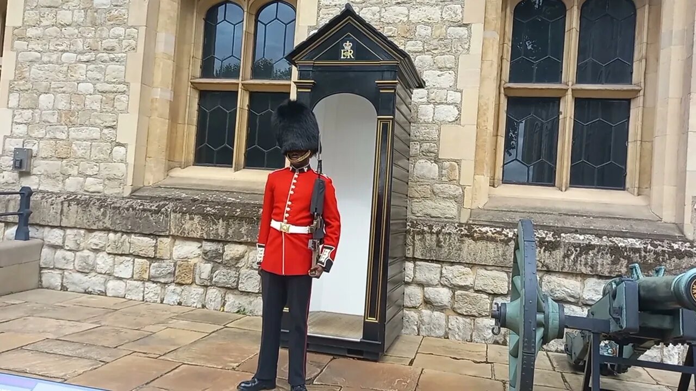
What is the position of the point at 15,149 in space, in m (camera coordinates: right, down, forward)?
(-3.37, -0.47, 5.28)

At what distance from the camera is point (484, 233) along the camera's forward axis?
4.12 metres

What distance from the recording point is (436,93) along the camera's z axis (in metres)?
4.37

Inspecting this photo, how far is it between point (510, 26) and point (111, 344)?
4072 millimetres

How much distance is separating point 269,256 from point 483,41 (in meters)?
2.69

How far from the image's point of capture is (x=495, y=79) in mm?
4398

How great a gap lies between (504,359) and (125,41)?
4.51m

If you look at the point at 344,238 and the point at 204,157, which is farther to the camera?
the point at 204,157

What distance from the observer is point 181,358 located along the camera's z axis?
11.1ft

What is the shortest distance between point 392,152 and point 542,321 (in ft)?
5.07

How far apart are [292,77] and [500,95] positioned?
187cm

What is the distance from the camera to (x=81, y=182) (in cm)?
520

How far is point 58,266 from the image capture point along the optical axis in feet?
17.1

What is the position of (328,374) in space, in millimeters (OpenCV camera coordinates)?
(-120, 1115, 3242)

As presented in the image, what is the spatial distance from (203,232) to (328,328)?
162 centimetres

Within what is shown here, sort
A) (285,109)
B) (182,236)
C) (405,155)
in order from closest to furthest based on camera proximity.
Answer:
(285,109) → (405,155) → (182,236)

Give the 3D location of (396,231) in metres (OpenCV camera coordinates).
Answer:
(0.36, 0.27, 3.85)

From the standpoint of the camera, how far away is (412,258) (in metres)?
4.27

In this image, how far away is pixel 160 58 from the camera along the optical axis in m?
5.22

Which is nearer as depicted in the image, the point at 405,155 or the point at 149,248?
the point at 405,155

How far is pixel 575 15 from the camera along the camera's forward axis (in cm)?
439

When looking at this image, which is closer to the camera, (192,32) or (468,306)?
(468,306)

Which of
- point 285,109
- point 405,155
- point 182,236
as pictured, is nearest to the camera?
point 285,109
